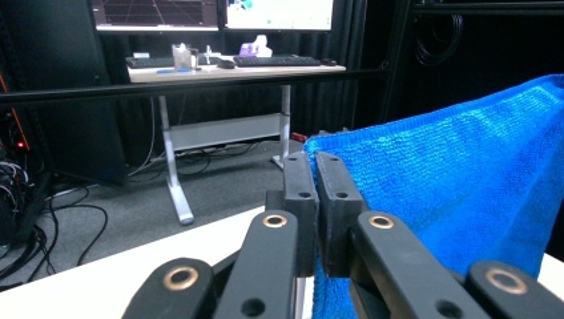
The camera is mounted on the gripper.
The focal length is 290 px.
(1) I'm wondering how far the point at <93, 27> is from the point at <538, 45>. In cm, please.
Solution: Roughly 168.7 cm.
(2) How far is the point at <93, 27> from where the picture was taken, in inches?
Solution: Around 45.4 in.
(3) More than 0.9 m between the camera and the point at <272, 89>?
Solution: Yes
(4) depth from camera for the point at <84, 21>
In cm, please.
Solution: About 114.8 cm from the camera.
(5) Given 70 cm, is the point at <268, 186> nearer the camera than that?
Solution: No
